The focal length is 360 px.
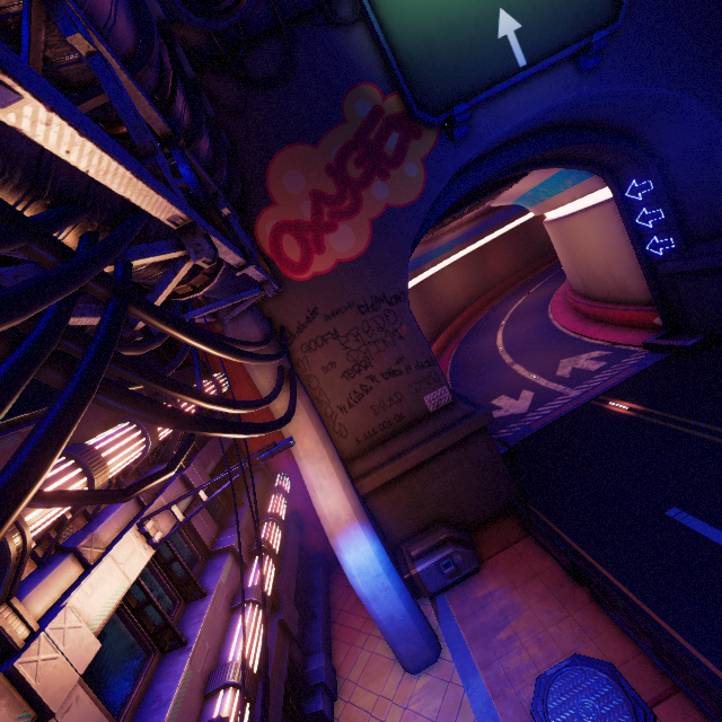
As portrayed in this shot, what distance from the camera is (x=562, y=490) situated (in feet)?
43.1

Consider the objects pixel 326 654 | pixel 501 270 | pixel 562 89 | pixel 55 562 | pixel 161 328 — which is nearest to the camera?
pixel 161 328

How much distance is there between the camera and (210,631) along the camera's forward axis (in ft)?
23.0

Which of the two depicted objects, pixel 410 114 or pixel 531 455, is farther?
pixel 531 455

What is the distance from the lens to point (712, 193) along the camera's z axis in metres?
14.4

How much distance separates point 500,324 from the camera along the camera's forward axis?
38531 mm

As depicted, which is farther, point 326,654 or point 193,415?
point 326,654

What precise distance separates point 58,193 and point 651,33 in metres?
18.4

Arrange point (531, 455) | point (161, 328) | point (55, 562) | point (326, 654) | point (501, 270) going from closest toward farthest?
point (161, 328)
point (55, 562)
point (326, 654)
point (531, 455)
point (501, 270)

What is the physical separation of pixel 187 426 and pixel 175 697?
544 cm

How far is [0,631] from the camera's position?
159 inches

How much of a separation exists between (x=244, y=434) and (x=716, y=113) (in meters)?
19.1

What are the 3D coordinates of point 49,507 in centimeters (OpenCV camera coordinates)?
(-232, 109, 269)

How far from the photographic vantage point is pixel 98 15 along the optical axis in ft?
13.2

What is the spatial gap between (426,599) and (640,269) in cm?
2015

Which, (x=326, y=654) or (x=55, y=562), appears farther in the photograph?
(x=326, y=654)

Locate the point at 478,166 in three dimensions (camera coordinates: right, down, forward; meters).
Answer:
(4.79, -7.90, 14.66)

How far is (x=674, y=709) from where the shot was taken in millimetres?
6691

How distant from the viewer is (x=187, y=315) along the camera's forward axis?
6.85 meters

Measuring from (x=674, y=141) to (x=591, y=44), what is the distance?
622cm

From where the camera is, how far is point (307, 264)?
1186 cm

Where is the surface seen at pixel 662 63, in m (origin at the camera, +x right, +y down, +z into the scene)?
(10.40, -10.24, 12.44)

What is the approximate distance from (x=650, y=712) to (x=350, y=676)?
7249mm
